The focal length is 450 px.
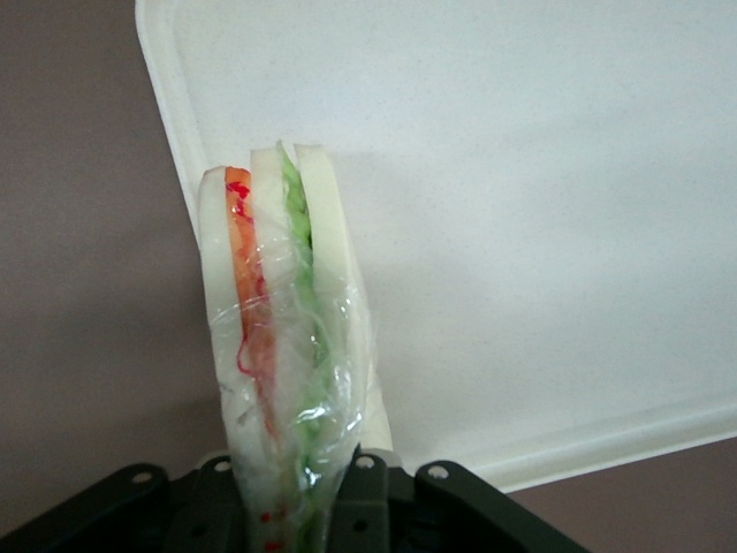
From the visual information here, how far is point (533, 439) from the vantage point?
0.229 metres

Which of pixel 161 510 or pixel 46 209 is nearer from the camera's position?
pixel 161 510

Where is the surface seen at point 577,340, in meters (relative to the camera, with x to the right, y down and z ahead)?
(0.103, 0.029, 0.223)

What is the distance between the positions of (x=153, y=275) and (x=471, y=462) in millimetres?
181

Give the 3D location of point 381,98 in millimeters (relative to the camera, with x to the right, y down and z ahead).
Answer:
(4, -82, 199)

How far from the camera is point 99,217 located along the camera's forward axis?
200 millimetres

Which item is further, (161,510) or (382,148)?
(382,148)

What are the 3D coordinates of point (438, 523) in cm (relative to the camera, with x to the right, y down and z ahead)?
(1.6, 5.7, 10.5)

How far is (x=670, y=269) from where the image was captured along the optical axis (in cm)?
22.1

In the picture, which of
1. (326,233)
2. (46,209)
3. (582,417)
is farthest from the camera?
(582,417)

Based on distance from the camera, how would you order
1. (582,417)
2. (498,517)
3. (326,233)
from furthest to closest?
(582,417), (326,233), (498,517)

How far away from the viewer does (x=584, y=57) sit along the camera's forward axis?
20.2cm

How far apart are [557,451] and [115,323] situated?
228 millimetres

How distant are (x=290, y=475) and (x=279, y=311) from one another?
0.134ft

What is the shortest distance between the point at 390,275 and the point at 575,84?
122 millimetres

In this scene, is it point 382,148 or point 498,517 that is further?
point 382,148

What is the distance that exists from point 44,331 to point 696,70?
0.326m

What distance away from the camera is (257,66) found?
0.193 m

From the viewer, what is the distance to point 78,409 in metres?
0.213

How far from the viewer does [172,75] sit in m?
0.190

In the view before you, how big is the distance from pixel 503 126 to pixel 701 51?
98 mm

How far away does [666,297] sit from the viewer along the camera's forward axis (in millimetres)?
223

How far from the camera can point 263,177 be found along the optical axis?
5.34 inches
